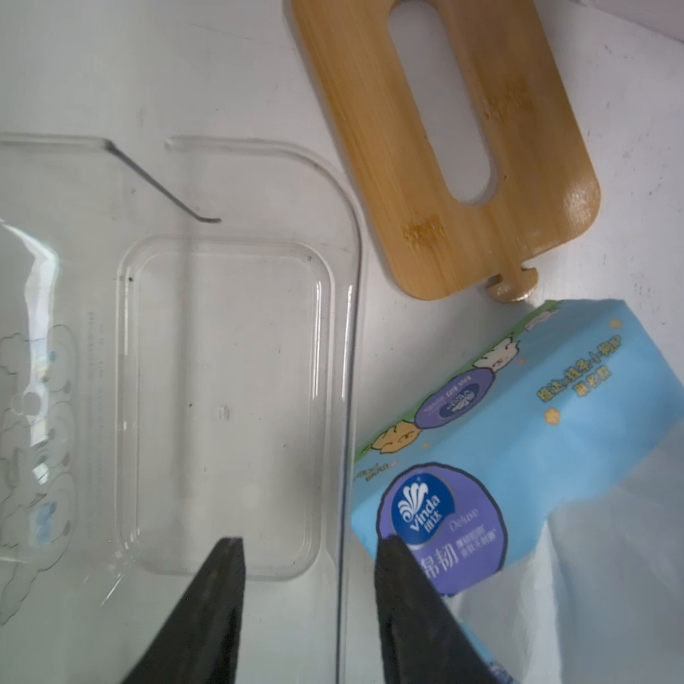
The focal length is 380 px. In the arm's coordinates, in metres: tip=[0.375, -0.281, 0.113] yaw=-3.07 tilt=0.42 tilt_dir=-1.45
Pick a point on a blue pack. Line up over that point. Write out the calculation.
Blue pack: at (566, 402)
Spot straight below the gripper: (315, 425)
Gap right in the image ≈ 0.090 m
Gap up in the image ≈ 0.026 m
Image right, in the arm's axes = (cos(yaw), sin(yaw)) = (cos(-3.07), sin(-3.07)) = (-0.997, -0.072)
Image up, in the arm's axes = (-sin(yaw), cos(yaw)) = (0.072, -0.997)
Move = gap right * image right + gap up * image up = 0.090 * (-0.997, -0.072) + 0.026 * (0.072, -0.997) = (-0.088, -0.032) m
Target = tip + move = (0.375, -0.281) + (-0.088, -0.032) = (0.287, -0.313) m
Length of the move = sqrt((-0.088)^2 + (-0.032)^2) = 0.094 m
Lined up before moving (within 0.02 m)? 0.094 >= 0.02, so no
